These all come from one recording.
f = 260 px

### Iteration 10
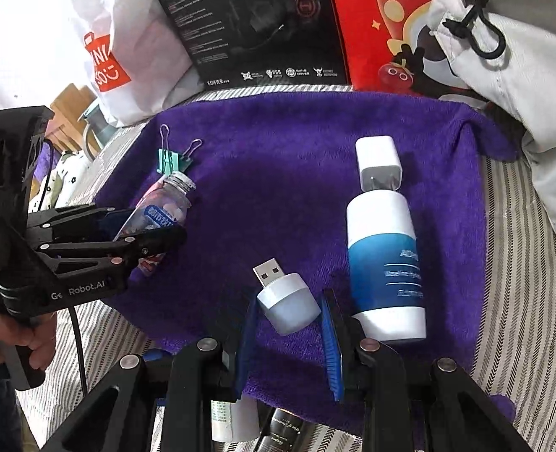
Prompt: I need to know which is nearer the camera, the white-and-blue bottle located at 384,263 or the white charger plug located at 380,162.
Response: The white-and-blue bottle

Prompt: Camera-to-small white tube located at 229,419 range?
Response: 10.1 centimetres

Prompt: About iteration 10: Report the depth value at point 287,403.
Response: 9.4 centimetres

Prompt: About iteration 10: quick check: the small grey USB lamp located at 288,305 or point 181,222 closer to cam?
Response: The small grey USB lamp located at 288,305


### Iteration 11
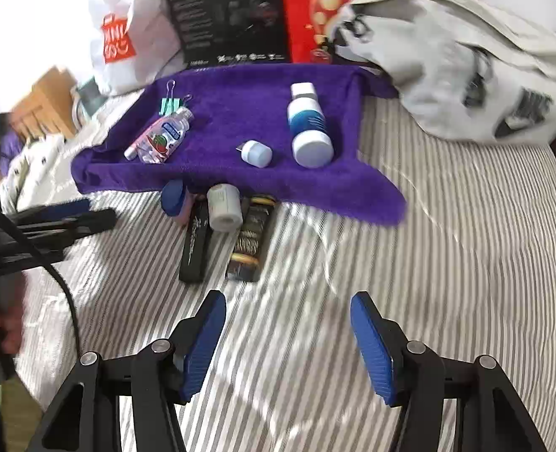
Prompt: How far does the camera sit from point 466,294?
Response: 16.4 centimetres

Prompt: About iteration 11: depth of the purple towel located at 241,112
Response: 31.1 centimetres

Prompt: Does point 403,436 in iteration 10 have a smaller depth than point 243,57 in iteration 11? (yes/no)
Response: Yes

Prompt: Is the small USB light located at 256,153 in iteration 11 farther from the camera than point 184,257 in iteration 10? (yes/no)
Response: Yes

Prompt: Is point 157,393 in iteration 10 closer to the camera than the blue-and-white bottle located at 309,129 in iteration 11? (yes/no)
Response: Yes

